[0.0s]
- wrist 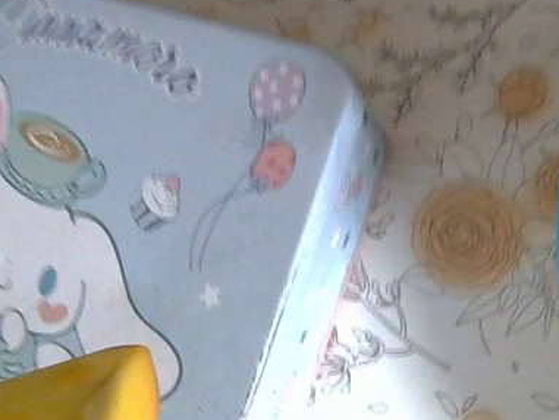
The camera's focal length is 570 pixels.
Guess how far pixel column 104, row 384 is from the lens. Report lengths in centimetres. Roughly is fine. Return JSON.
{"answer_cm": 8}

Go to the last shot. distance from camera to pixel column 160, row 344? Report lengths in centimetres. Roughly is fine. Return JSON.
{"answer_cm": 16}

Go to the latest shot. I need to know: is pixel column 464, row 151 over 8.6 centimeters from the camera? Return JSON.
{"answer": true}

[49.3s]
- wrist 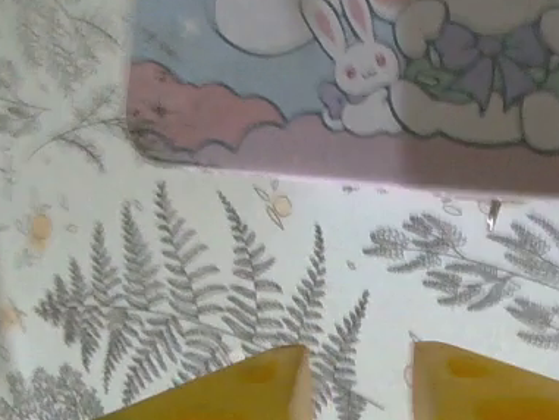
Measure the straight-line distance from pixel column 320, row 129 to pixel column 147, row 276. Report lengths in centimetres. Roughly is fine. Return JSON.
{"answer_cm": 14}

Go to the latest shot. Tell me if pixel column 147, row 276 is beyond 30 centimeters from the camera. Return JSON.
{"answer": false}

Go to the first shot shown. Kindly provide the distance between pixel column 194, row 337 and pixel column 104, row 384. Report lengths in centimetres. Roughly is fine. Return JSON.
{"answer_cm": 7}

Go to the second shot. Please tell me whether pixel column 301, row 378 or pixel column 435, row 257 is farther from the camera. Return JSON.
{"answer": "pixel column 435, row 257"}

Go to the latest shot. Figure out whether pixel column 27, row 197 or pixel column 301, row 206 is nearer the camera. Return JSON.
{"answer": "pixel column 301, row 206"}

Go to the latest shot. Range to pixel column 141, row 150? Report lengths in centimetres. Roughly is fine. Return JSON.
{"answer_cm": 14}

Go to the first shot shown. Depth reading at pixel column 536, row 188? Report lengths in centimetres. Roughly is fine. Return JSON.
{"answer_cm": 19}

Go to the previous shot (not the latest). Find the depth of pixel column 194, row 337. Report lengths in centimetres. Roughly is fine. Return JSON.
{"answer_cm": 15}

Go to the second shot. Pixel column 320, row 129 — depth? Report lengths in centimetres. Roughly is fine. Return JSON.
{"answer_cm": 12}

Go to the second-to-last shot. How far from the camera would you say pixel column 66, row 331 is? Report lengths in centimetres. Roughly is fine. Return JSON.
{"answer_cm": 17}

